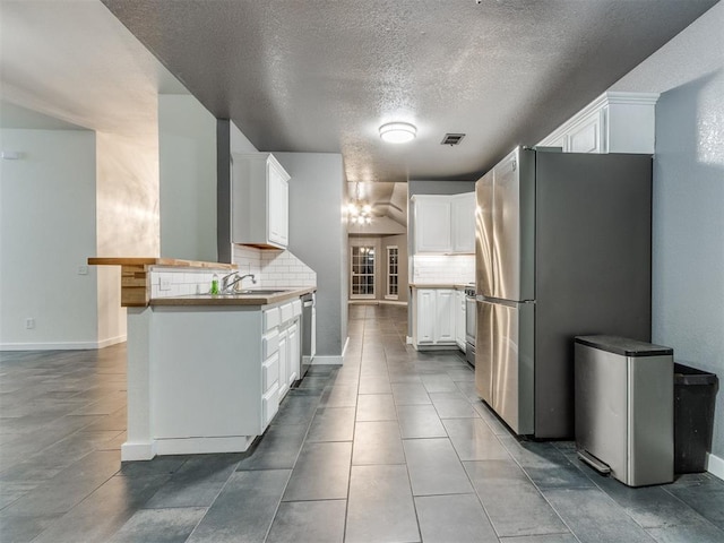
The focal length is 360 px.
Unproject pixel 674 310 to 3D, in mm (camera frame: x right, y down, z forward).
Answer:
(1852, 231, 2117)

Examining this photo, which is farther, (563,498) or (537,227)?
(537,227)

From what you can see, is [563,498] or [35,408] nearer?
[563,498]

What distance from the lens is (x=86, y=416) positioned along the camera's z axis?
2.65 meters

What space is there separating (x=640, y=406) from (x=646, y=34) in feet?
6.85

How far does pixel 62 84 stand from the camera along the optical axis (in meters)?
3.25

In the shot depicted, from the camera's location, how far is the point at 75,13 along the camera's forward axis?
7.41ft

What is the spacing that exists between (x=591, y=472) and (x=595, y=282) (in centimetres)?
110

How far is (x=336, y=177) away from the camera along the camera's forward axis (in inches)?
168

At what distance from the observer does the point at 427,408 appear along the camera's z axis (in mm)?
2795

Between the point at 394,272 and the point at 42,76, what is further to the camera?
the point at 394,272

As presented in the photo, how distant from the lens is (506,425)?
248cm

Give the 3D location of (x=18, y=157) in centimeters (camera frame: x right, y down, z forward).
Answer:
(-452, -150, 471)

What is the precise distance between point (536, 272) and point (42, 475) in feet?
9.89

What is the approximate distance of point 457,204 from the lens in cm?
514

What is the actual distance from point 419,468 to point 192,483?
1.17 m

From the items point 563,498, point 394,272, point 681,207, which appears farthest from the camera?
point 394,272

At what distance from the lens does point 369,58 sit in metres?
2.32

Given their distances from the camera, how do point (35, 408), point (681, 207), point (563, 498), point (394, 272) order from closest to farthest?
point (563, 498) → point (681, 207) → point (35, 408) → point (394, 272)

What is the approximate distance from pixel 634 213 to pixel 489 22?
1.47 metres

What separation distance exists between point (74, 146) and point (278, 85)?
151 inches

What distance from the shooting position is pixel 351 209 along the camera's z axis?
9.46 m

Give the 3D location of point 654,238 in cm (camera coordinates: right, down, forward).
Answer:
(185, -21, 226)
